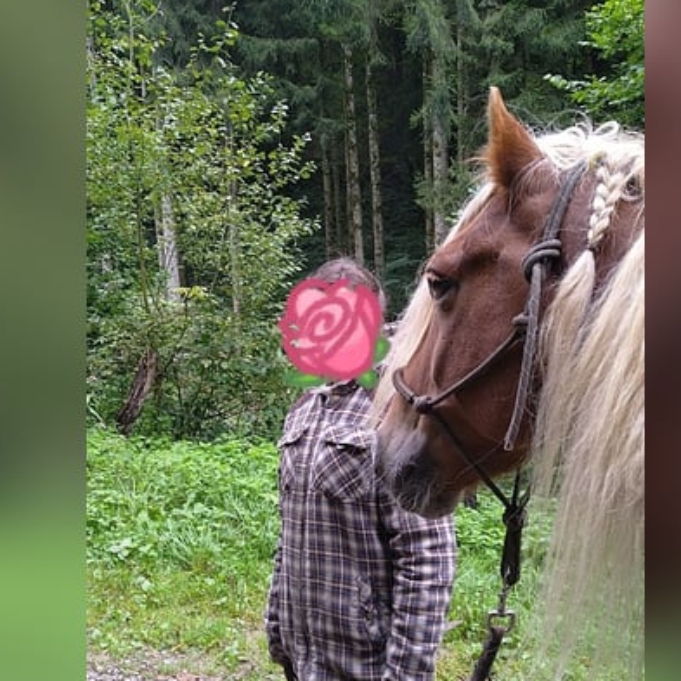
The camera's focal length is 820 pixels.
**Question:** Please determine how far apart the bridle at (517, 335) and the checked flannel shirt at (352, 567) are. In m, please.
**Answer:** 0.54 meters

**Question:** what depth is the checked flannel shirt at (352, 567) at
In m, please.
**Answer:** 1.48 meters

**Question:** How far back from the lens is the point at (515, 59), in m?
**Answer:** 1.14 meters

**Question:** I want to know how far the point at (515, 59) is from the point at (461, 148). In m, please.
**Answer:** 0.15 meters

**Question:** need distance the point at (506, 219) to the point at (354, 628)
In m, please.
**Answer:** 0.77 meters

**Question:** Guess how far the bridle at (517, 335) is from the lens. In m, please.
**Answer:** 1.22 meters

